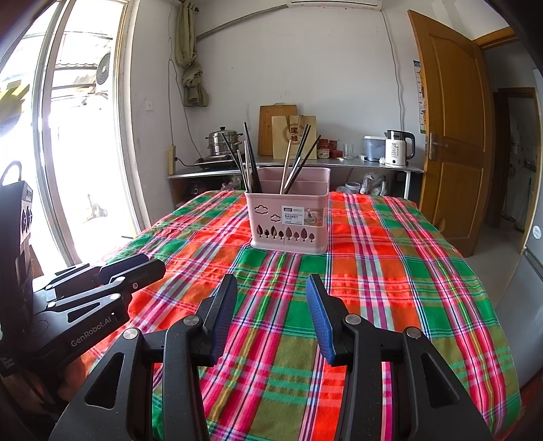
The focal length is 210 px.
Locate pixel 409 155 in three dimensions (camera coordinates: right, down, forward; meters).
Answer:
(0.894, -0.461, 1.064)

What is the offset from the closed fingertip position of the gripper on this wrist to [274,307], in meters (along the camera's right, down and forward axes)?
(0.004, 0.070, 0.136)

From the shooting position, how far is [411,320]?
0.206 metres

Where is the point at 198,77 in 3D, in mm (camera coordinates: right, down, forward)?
(-643, -1354, 1449)

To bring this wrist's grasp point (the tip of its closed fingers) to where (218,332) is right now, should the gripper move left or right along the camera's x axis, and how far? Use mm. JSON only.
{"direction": "left", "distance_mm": 22}

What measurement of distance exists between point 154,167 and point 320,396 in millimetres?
1622

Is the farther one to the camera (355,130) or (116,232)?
(116,232)

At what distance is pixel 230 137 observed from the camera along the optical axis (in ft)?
4.799

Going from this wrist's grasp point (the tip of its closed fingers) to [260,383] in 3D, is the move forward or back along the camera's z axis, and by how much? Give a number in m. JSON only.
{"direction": "forward", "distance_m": 0.038}

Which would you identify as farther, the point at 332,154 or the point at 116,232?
the point at 116,232

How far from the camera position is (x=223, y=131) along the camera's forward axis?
4.750 feet

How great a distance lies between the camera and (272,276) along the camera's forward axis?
0.323m

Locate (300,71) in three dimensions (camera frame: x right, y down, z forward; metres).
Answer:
(0.250, -1.288, 1.360)

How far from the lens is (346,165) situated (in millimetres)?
1204

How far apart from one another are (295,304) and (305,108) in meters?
1.654

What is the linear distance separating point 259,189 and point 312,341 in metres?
0.287

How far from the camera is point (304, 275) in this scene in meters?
0.322

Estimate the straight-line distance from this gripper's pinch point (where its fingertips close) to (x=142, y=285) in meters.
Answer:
0.101

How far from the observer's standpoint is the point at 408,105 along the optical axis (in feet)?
4.049

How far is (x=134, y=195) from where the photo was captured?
128.3 cm

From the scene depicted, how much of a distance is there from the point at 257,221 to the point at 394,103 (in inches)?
67.06

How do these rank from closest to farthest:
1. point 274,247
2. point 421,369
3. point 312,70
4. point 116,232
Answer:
point 421,369, point 274,247, point 312,70, point 116,232

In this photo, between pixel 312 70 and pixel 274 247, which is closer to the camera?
pixel 274 247

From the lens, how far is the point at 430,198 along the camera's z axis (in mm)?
1134

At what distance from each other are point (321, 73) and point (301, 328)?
71.17 inches

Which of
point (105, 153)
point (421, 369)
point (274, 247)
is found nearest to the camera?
point (421, 369)

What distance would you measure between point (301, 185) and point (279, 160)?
1.097 metres
